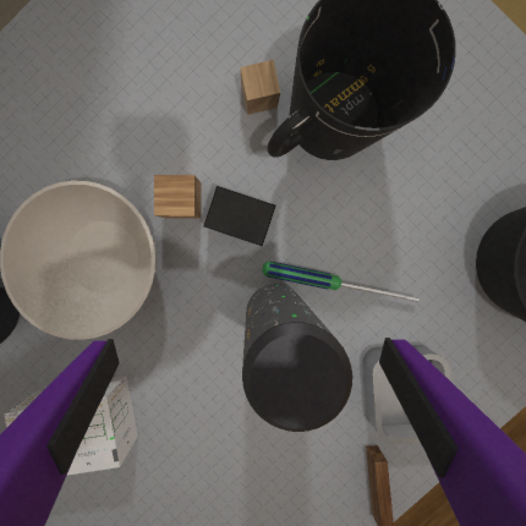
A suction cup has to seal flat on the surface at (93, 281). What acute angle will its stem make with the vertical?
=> 4°
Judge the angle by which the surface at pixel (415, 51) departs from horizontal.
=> 86°
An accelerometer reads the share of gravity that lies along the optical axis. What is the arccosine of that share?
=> 5°
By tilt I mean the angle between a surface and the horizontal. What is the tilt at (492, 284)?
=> 78°
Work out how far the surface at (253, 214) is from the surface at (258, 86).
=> 10.6 cm
